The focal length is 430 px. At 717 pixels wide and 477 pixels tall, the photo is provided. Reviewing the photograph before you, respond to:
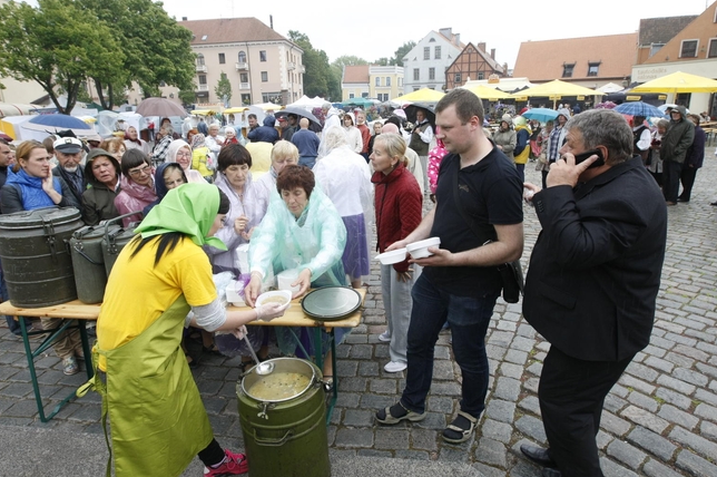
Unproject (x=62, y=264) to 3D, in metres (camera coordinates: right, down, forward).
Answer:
(-2.13, 0.19, 3.09)

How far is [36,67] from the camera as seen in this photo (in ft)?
75.9

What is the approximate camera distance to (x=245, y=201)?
4140 millimetres

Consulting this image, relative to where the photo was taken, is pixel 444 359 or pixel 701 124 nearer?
pixel 444 359

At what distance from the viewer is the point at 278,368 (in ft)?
8.37

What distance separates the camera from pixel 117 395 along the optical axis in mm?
2065

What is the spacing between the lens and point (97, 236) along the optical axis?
10.00ft

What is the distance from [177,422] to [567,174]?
2.26 meters

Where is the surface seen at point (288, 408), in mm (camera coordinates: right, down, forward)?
(-349, 851, 2155)

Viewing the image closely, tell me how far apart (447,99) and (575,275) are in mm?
1147

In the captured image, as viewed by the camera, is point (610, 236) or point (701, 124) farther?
point (701, 124)

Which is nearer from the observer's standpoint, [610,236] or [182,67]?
[610,236]

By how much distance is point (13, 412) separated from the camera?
3.39 metres

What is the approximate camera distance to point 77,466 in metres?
2.83

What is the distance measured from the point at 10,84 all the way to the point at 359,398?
44595 millimetres

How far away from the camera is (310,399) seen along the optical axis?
2.22 m

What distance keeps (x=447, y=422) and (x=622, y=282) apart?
170 cm

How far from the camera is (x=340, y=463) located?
2.78 m

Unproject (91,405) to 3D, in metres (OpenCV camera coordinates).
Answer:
(-2.15, 1.34, 3.46)

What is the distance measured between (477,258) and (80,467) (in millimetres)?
2884

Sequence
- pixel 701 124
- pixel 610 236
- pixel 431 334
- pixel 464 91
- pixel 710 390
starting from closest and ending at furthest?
pixel 610 236 < pixel 464 91 < pixel 431 334 < pixel 710 390 < pixel 701 124

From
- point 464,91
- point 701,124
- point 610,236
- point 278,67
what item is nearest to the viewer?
point 610,236

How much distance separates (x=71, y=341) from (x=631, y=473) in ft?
14.6
